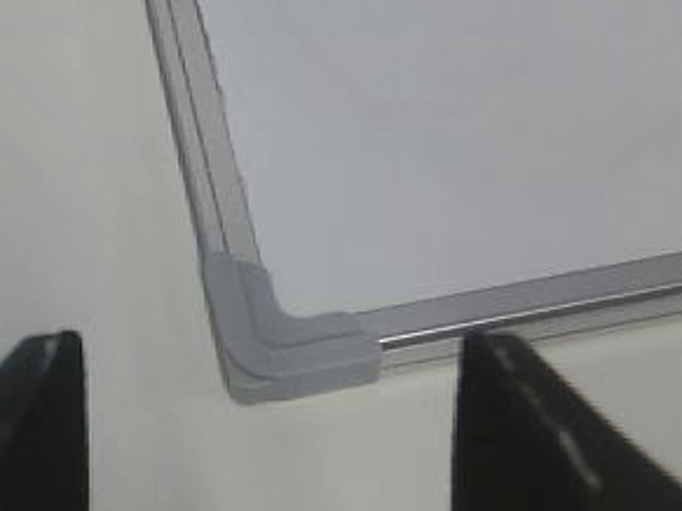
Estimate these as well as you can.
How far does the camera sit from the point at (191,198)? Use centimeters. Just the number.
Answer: 40.2
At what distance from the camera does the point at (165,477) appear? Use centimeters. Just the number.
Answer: 35.7
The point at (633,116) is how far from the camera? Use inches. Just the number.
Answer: 16.9
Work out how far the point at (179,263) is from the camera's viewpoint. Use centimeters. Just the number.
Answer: 39.4
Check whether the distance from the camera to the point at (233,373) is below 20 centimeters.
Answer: No
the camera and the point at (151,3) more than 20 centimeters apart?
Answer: Yes
